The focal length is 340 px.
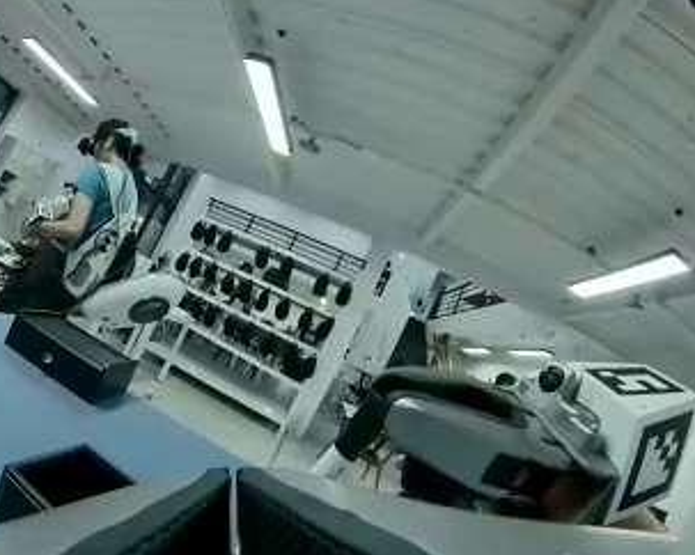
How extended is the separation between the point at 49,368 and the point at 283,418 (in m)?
3.385

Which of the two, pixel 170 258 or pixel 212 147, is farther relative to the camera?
pixel 212 147

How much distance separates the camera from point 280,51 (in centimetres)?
231.8

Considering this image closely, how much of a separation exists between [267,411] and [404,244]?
8.165ft

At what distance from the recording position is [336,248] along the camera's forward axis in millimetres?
4370

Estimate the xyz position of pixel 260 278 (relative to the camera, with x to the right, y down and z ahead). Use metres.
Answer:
(-0.931, 0.006, 3.693)

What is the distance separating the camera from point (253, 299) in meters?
3.637

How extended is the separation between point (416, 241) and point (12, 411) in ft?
13.808

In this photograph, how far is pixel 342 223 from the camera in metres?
4.221

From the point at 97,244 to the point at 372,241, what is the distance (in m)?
3.371

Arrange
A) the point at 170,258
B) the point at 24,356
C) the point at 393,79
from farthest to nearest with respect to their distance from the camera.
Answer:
the point at 170,258, the point at 393,79, the point at 24,356

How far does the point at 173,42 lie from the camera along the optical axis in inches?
95.13

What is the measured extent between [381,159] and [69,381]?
3.137m

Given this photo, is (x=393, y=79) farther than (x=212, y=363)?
No

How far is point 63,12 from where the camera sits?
6.635 ft

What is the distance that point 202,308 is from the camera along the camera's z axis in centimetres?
349.4

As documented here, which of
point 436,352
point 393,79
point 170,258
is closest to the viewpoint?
point 393,79

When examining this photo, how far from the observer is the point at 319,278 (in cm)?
376.1

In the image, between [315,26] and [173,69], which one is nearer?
[315,26]

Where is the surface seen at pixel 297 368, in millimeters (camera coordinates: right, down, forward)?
(-512, 976, 3647)

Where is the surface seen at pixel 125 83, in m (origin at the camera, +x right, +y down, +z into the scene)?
(-2.405, -2.376, 3.201)

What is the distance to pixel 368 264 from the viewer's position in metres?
4.143

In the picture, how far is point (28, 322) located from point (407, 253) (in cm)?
403.4
